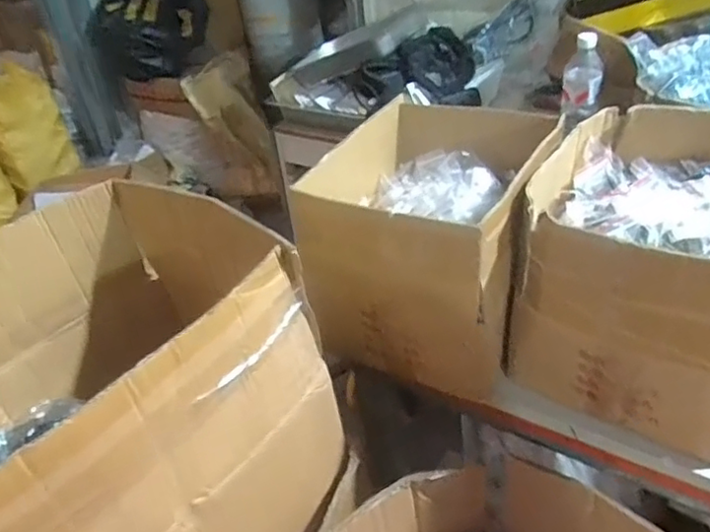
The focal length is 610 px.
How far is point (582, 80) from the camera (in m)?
1.158
